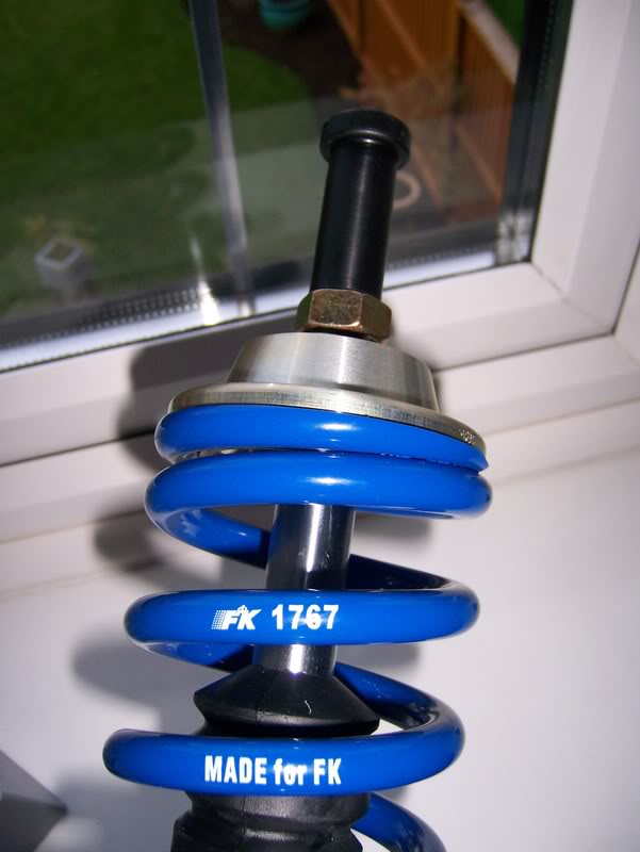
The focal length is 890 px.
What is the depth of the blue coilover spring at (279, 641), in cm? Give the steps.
Edges: (296, 407), (296, 851)
Physical size ≈ 11.6 cm
Size in the image = 851 − 407 = 444 px
Distance from the camera = focal length × physical size / size in the image = 890 × 11.6 / 444 = 23.3 cm
